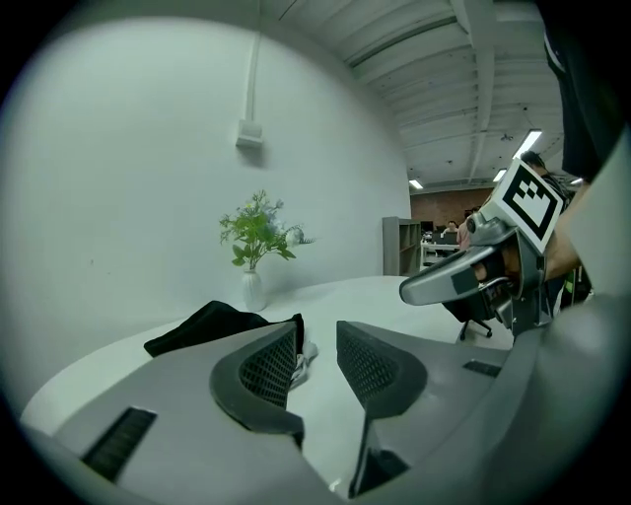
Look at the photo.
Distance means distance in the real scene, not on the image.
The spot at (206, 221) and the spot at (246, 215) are 189 mm apart.
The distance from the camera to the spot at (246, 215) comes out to 321 mm.
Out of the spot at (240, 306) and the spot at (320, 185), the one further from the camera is the spot at (320, 185).
